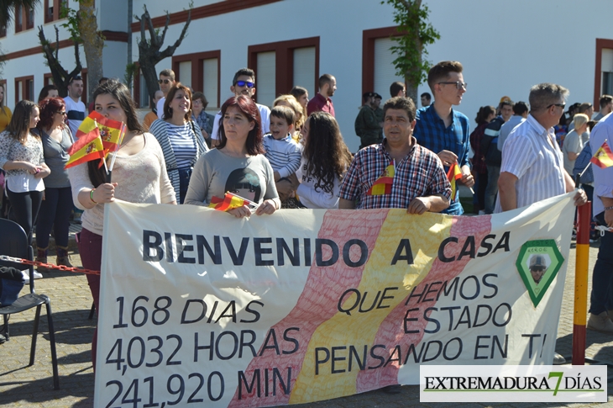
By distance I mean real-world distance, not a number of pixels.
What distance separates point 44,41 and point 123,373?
26.1 meters

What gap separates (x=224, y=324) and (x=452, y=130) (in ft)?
7.93

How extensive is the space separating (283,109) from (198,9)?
18.2m

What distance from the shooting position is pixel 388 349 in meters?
4.91

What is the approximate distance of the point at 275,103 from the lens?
7816mm

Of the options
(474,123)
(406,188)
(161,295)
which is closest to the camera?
(161,295)

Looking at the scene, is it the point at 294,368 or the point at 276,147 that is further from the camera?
the point at 276,147

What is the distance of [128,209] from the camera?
4289mm

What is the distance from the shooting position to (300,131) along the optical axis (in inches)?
310

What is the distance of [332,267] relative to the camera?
4695 millimetres

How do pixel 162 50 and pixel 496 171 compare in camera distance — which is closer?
pixel 496 171

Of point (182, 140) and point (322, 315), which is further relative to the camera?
point (182, 140)

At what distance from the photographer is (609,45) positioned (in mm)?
18125

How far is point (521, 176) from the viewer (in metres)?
5.49

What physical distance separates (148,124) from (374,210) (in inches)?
175

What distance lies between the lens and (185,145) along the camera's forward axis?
6.93 metres

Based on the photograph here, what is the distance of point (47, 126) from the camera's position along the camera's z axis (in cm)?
878

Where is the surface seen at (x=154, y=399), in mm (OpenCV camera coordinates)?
(-869, 1117, 4277)

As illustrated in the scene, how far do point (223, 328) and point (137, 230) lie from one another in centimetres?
78

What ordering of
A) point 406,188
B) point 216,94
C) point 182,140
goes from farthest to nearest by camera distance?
point 216,94, point 182,140, point 406,188

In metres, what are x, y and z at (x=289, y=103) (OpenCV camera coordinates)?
(-0.18, -1.03, 7.72)

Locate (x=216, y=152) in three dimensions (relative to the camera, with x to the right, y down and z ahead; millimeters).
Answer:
(-588, -334, 4863)

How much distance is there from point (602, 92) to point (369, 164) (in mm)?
15347
